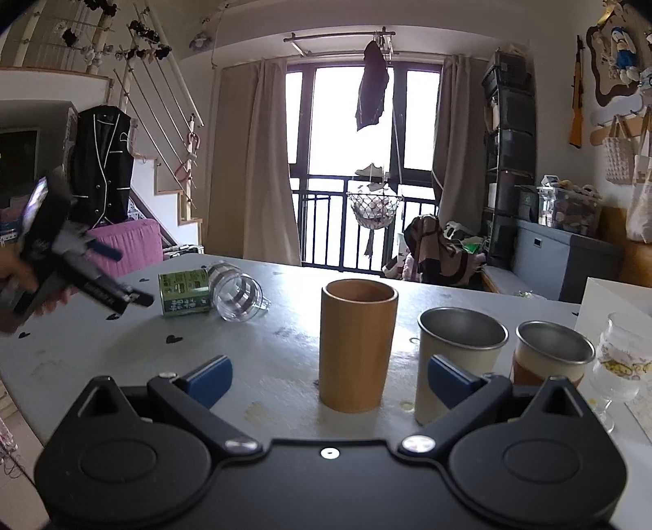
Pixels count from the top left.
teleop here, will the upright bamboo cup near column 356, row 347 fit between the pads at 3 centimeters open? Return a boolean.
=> False
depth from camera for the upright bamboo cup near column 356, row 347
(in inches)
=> 10.0 inches
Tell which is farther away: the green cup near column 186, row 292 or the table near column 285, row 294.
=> The table
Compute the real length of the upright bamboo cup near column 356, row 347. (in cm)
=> 13.2 centimeters
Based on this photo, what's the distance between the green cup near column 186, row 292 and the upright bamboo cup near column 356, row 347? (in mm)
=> 302 millimeters
